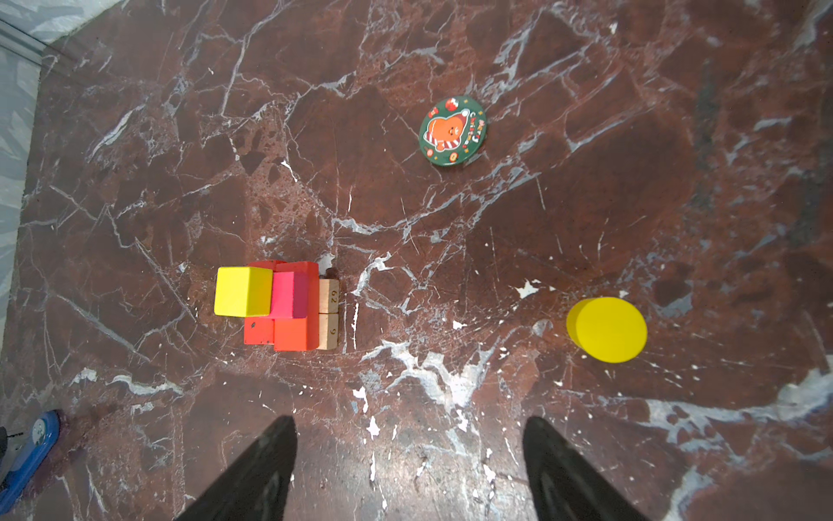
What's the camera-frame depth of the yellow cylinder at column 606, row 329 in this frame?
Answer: 0.146 m
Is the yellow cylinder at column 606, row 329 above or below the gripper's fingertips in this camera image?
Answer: above
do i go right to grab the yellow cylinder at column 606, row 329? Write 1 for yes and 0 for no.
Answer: 1
